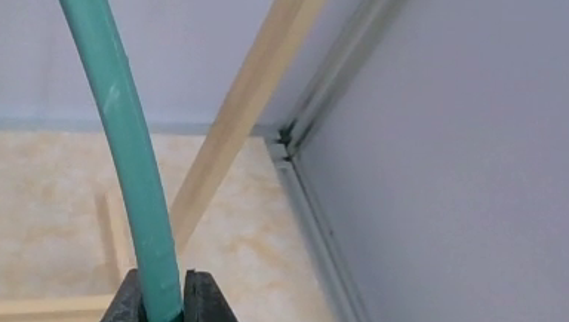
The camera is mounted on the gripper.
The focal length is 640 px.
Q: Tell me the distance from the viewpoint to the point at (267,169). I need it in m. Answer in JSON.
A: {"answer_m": 0.790}
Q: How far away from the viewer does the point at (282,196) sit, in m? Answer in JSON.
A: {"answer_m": 0.771}
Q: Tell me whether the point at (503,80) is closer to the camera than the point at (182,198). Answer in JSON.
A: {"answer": false}
